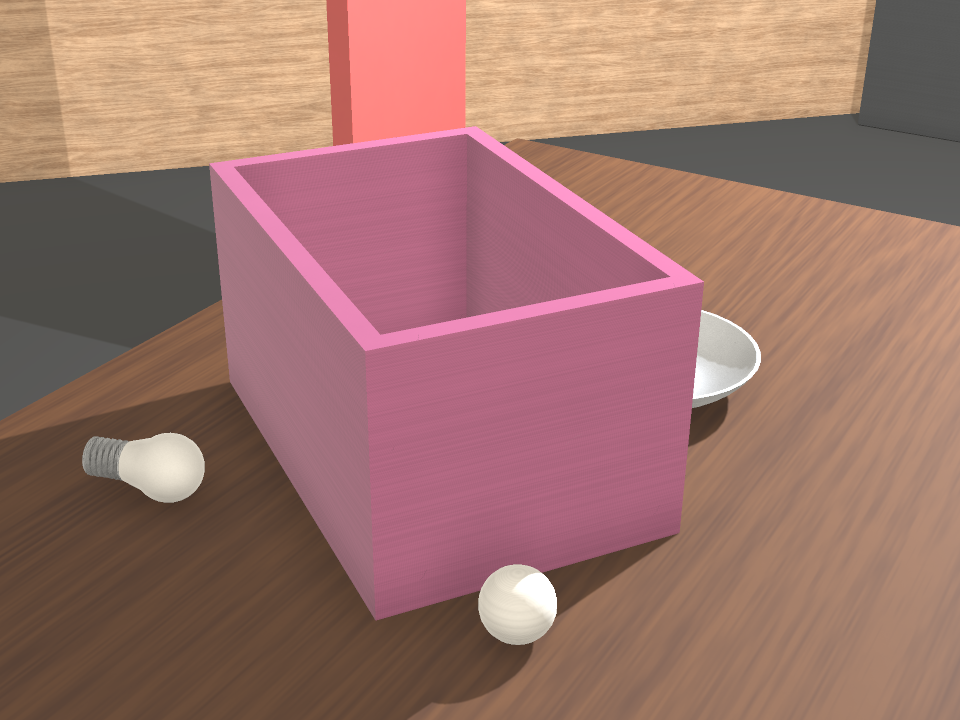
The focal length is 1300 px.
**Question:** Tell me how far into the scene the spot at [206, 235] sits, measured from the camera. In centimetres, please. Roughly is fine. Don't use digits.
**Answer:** Three hundred four centimetres.

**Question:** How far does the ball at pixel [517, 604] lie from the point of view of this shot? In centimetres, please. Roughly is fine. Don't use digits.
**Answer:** Sixty-eight centimetres.

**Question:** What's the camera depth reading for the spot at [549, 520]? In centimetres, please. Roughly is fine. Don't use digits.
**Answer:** Seventy-five centimetres.

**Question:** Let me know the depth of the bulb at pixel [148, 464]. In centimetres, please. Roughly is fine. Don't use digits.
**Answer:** Eighty centimetres.

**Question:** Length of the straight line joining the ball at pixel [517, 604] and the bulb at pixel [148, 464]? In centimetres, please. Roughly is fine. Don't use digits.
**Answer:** Twenty-six centimetres.

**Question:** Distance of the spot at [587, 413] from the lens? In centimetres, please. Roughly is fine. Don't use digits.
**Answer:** Seventy-three centimetres.

